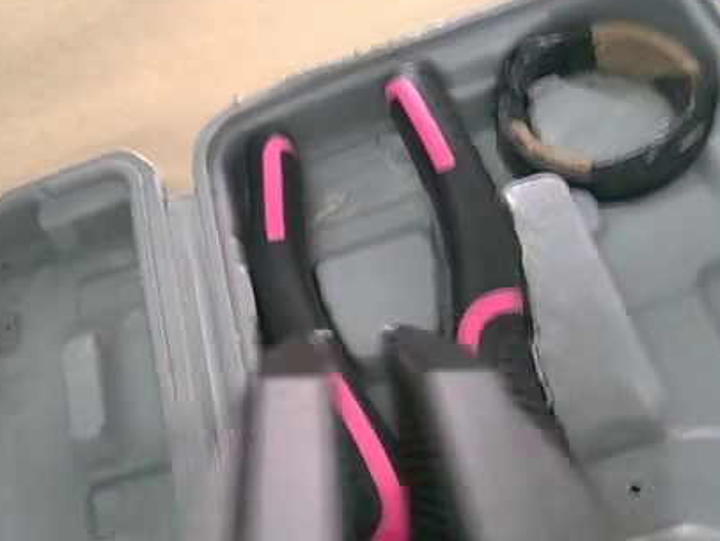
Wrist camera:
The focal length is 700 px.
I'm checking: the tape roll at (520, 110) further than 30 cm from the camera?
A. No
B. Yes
A.

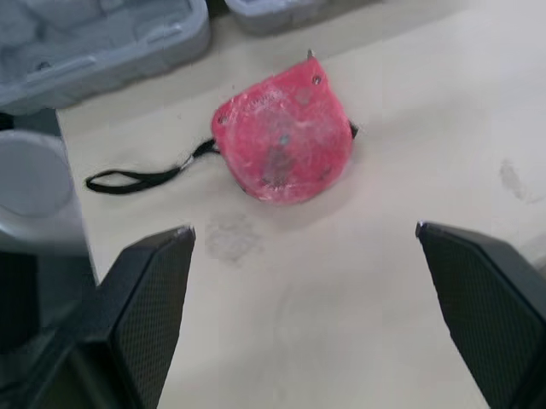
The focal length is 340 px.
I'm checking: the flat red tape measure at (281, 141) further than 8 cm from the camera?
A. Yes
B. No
A.

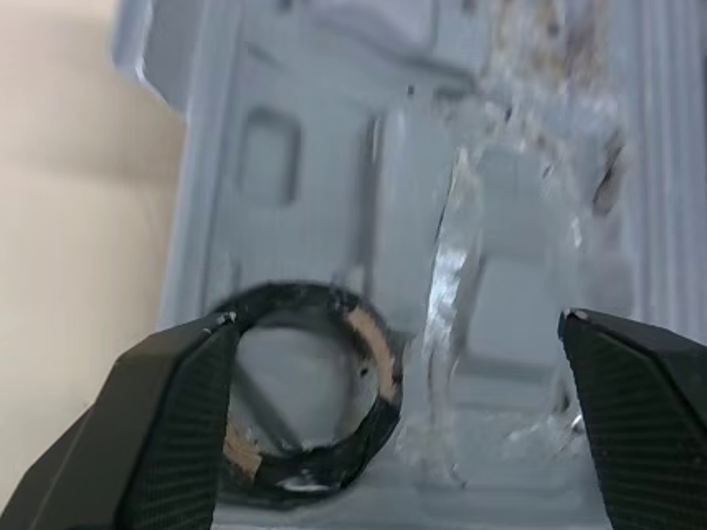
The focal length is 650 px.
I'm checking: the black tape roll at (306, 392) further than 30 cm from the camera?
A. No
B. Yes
A.

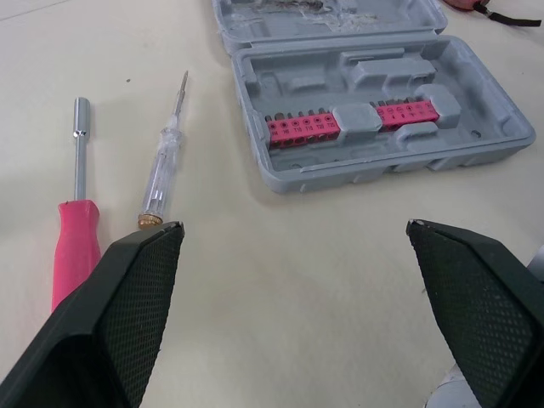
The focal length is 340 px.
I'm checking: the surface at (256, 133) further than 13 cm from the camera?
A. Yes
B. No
A.

